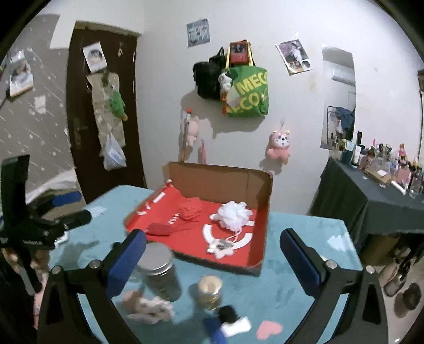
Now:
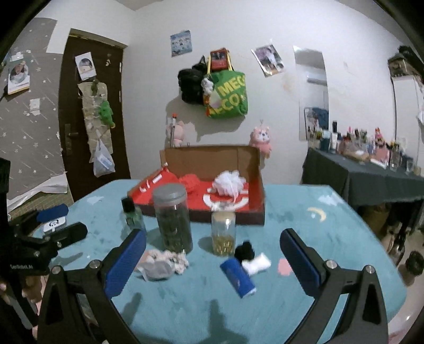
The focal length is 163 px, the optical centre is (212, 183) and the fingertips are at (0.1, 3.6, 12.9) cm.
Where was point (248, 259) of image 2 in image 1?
[229, 322]
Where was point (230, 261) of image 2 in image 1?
[212, 320]
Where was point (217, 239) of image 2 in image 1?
[203, 300]
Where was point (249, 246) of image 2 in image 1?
[232, 311]
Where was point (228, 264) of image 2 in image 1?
[210, 322]
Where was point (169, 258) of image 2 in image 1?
[156, 306]
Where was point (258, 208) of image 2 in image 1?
[255, 266]
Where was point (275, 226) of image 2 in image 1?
[271, 280]
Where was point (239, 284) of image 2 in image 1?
[214, 343]
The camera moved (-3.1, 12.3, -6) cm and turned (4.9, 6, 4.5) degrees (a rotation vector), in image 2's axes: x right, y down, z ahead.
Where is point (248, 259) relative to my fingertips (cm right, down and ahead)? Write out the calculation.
Match in image 1: (229, 322)
Lens distortion: too large to triangulate
Depth by eye ≈ 23.5 cm
Right of the camera ≈ 5.7 cm
Down from the camera ≈ 12.1 cm
Offset = (right, down, depth) - fingertips = (5.7, 12.1, 23.5) - (0.1, 3.6, 12.9) = (5.6, 8.5, 10.6) cm
Between the fingers? no
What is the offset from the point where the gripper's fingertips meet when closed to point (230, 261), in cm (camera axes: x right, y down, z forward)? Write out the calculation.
Match in image 1: (212, 320)
Lens distortion: too large to triangulate
Depth by eye ≈ 24.1 cm
Right of the camera ≈ 3.0 cm
Down from the camera ≈ 12.6 cm
Offset = (right, down, depth) - fingertips = (3.0, 12.6, 24.1) - (0.1, 3.6, 12.9) = (2.9, 9.0, 11.2) cm
Between the fingers? no
